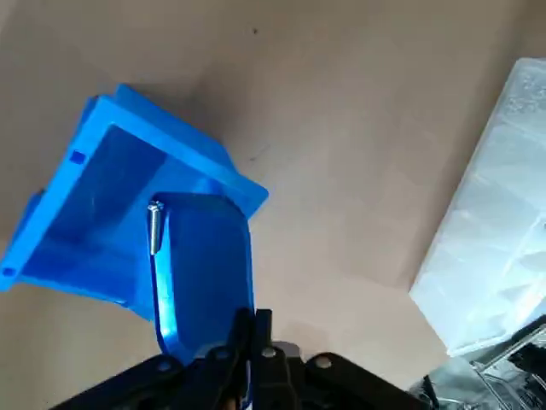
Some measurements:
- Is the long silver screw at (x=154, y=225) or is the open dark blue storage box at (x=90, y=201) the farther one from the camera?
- The open dark blue storage box.
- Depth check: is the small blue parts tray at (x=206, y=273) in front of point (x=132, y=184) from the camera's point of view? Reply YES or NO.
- YES.
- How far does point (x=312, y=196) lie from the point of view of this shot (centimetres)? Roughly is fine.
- 33 centimetres.
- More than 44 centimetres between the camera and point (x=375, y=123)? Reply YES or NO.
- NO.
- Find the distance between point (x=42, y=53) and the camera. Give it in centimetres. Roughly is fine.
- 20 centimetres.
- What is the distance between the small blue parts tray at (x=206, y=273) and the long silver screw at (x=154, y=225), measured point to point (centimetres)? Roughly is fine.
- 3 centimetres.
